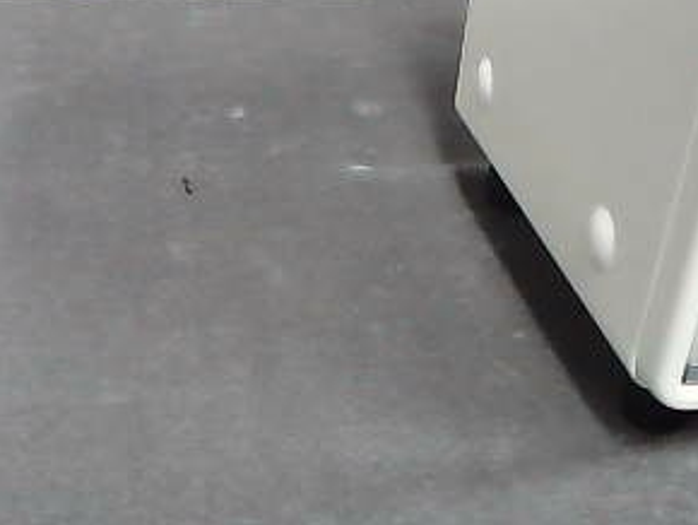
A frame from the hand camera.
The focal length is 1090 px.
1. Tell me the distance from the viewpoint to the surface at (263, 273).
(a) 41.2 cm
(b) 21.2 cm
a
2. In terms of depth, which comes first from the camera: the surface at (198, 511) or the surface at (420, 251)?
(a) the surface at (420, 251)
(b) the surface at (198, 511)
b
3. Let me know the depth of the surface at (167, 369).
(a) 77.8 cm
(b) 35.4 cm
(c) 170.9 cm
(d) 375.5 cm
b
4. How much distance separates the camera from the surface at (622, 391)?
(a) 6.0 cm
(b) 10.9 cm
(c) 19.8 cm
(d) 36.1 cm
d
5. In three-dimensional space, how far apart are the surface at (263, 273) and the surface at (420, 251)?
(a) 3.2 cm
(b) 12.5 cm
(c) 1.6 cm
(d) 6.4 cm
d
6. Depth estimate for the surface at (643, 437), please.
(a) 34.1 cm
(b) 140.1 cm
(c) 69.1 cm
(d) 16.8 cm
a
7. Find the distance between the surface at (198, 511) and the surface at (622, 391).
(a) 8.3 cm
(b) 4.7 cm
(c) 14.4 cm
c
